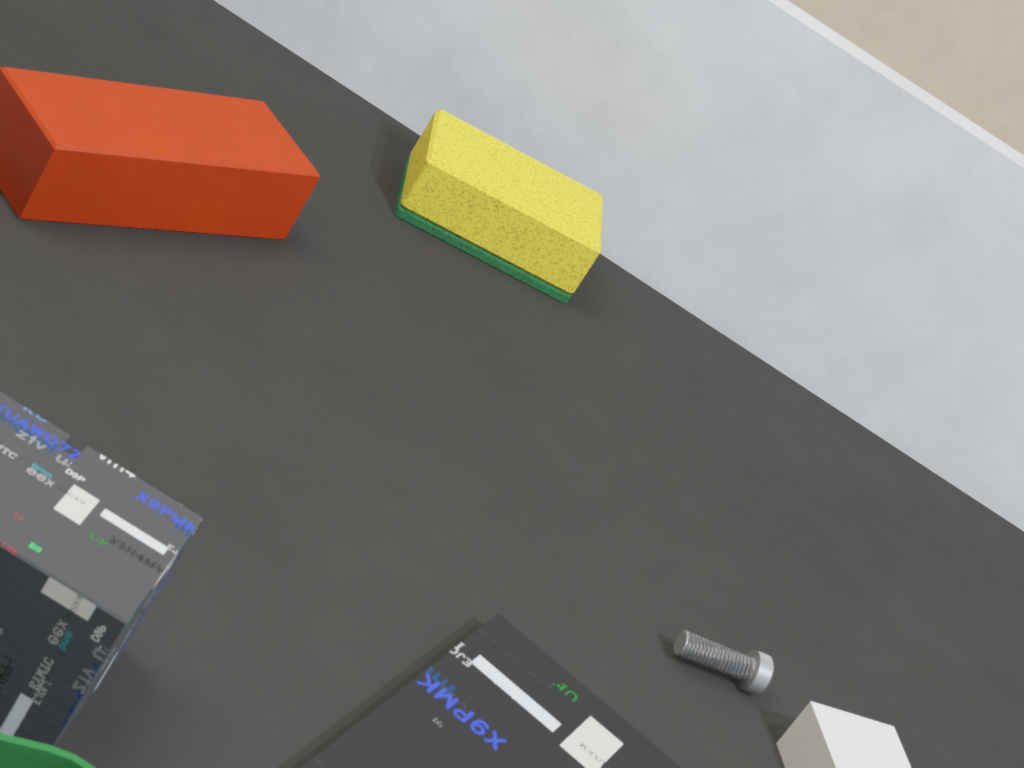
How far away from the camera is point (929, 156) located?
1276mm

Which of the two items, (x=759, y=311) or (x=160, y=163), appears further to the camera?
(x=759, y=311)

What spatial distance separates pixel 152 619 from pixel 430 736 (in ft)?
0.37

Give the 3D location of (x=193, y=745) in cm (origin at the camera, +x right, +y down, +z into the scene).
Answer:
(-11.3, 12.8, 82.1)

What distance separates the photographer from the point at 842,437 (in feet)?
4.24

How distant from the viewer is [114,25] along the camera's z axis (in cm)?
122.8

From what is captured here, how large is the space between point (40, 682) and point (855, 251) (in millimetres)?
669

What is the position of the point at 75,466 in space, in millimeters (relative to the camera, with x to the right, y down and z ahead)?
(-150, 28, 796)

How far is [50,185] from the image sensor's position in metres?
1.02

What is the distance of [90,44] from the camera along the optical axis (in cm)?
119.7

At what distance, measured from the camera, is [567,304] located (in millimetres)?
1246

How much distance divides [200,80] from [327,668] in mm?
440

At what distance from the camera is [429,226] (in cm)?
122.3

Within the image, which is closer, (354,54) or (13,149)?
(13,149)

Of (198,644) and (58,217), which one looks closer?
(198,644)

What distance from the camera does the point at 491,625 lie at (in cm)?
95.1

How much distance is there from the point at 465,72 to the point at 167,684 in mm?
572

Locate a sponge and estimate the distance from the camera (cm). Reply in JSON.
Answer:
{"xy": [501, 206], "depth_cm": 121.5}
